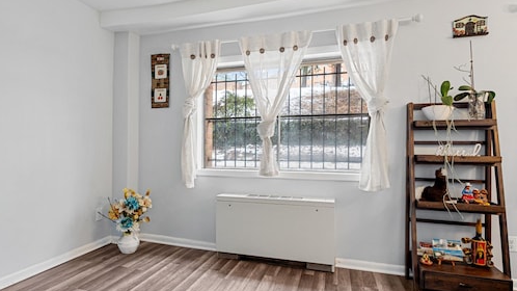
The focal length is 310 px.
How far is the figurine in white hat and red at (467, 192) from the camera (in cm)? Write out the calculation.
Opposite edges: (467, 182), (467, 203)
Real size: about 16.2 cm
Apparent size = 203 - 182 = 21 px
Distance = focal length * real size / apparent size = 310 * 16.2 / 21 = 239.1 cm
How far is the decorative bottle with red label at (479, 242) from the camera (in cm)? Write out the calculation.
Opposite edges: (479, 218), (479, 266)
Real size: about 37.2 cm
Apparent size = 266 - 218 = 48 px
Distance = focal length * real size / apparent size = 310 * 37.2 / 48 = 240.2 cm
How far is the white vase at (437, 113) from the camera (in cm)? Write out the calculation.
Opposite edges: (421, 110), (453, 109)
Real size: about 26.5 cm
Apparent size = sqrt((453 - 421)^2 + (110 - 109)^2) = 32 px
Distance = focal length * real size / apparent size = 310 * 26.5 / 32 = 256.7 cm
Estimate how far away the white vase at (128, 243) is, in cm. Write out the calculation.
Opposite edges: (117, 243), (140, 243)
Real size: about 24.7 cm
Apparent size = 140 - 117 = 23 px
Distance = focal length * real size / apparent size = 310 * 24.7 / 23 = 332.9 cm
